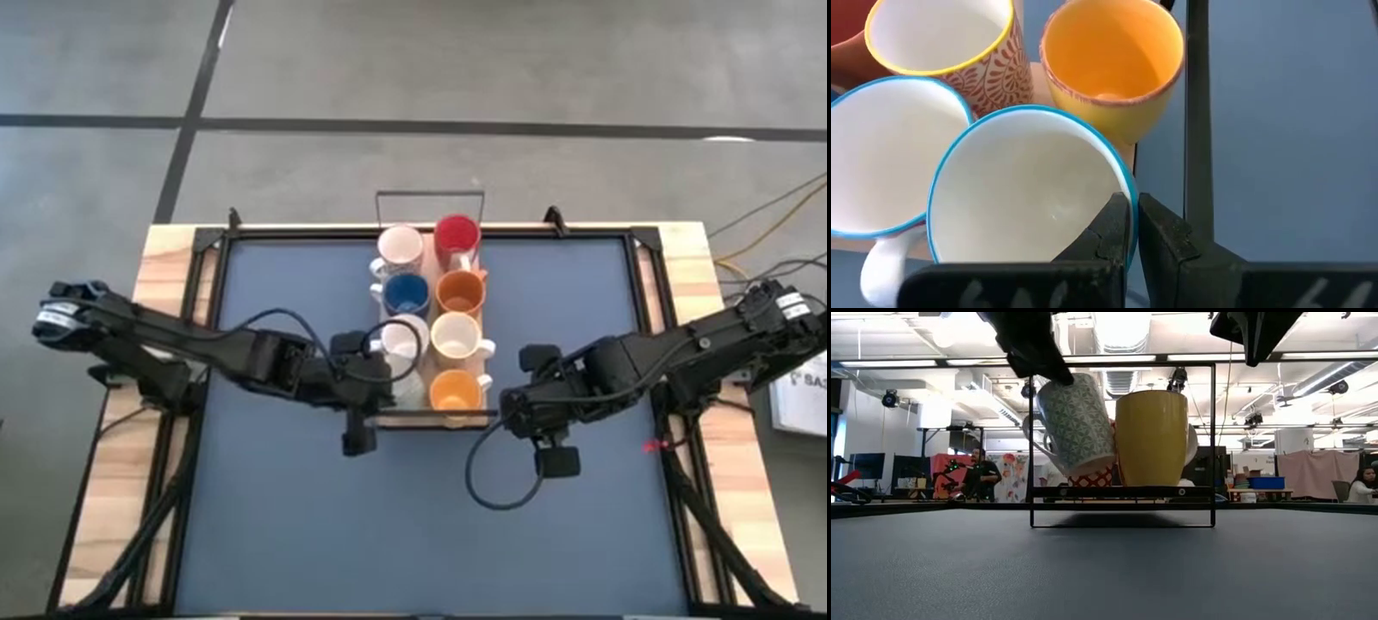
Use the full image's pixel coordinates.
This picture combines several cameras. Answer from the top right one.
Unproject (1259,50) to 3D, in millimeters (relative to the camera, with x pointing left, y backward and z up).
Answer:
(-185, -333, 129)

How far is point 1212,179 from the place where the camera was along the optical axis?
0.275 meters

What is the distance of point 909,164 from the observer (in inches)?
5.29

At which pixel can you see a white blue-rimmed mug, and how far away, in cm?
(890, 154), 13.5 cm

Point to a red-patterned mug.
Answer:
(943, 39)

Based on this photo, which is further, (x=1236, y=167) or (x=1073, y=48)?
(x=1236, y=167)

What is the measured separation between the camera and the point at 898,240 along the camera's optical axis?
0.395 feet

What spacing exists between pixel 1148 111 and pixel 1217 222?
0.169 metres

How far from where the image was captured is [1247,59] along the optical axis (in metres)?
0.328

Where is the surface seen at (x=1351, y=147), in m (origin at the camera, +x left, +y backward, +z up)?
(-0.261, -0.291, 0.010)

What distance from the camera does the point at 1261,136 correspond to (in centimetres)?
29.4

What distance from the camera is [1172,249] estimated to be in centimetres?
6.4

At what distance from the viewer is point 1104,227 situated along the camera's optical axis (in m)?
0.076

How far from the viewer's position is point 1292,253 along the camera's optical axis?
25.5 cm

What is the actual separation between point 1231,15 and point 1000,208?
366 mm

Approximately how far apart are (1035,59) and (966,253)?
0.860ft

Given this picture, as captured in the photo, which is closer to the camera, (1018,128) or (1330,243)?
(1018,128)

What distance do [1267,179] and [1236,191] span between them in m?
0.036

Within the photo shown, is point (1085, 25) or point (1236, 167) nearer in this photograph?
point (1085, 25)
